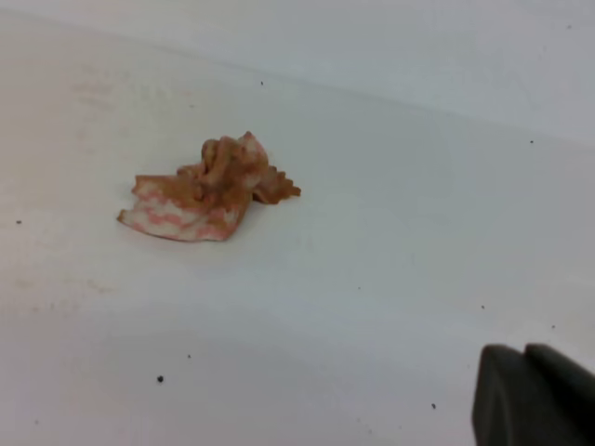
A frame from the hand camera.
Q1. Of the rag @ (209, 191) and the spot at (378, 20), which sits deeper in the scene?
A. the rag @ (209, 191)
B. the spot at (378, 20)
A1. B.

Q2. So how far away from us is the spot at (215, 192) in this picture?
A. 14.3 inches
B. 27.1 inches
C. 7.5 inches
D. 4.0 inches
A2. A.

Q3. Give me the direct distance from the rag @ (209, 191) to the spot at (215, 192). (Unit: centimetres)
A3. 0.4 centimetres

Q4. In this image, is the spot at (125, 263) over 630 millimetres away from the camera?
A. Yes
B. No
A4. B.

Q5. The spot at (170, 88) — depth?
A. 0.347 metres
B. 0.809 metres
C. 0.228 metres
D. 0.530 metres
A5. D.

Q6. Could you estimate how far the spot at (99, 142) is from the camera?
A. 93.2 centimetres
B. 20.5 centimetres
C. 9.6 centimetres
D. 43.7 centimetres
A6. D.

